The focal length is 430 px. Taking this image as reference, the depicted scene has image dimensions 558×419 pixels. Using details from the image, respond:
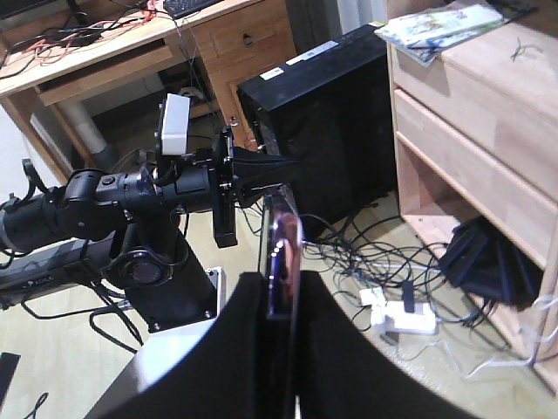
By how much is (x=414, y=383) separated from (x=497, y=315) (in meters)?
1.22

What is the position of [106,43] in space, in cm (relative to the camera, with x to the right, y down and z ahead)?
(-66.0, -58.3, 165.5)

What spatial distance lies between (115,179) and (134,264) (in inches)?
3.57

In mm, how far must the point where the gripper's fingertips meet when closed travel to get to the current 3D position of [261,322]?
28

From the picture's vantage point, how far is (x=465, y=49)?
866 millimetres

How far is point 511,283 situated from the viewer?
3.615 feet

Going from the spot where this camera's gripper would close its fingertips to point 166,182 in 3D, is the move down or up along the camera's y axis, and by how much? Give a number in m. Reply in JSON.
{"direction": "up", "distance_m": 0.043}

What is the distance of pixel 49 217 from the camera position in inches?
16.49

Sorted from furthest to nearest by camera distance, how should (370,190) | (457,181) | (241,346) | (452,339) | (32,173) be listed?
1. (370,190)
2. (452,339)
3. (457,181)
4. (32,173)
5. (241,346)

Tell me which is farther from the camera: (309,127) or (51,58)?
(51,58)

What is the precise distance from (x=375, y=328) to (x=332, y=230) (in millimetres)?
410

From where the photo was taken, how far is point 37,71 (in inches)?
63.04

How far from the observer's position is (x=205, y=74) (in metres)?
1.87

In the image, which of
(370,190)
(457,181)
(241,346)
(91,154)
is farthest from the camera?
(91,154)

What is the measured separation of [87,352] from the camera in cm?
150.4

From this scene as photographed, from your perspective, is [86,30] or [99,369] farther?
[86,30]

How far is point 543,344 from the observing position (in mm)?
974

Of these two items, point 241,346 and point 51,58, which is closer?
point 241,346

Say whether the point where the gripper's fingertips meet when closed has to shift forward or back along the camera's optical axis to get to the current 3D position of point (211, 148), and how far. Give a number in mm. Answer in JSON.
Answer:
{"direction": "forward", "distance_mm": 330}

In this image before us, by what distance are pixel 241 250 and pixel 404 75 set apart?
3.034ft

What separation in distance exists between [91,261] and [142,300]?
70 millimetres

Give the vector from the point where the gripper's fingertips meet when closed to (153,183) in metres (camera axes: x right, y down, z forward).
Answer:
(-0.126, -0.042, 0.310)

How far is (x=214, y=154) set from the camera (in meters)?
0.44

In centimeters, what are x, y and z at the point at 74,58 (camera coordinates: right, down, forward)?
(-76.1, -50.8, 160.8)

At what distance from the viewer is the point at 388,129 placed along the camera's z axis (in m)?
1.50

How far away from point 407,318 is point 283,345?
126.1 centimetres

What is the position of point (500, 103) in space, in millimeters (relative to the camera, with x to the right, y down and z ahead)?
(391, -164, 769)
